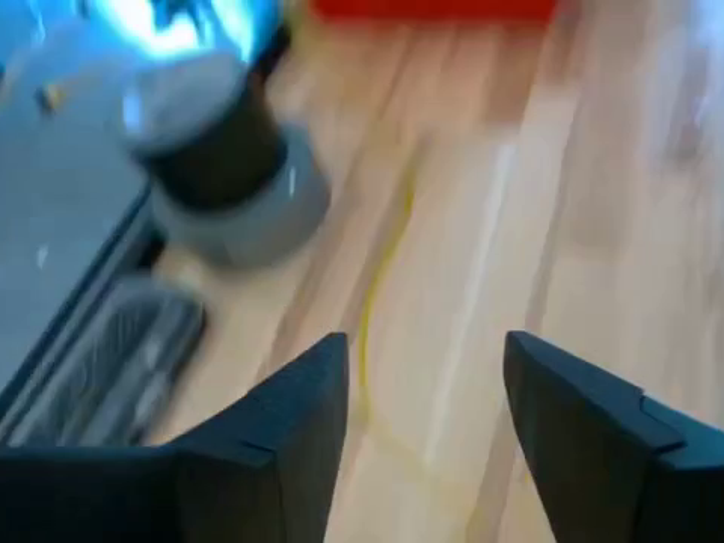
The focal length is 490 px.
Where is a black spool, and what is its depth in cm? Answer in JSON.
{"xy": [202, 133], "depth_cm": 30.4}
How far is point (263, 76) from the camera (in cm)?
52.8
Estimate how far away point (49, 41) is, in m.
2.78
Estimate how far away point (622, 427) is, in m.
0.06
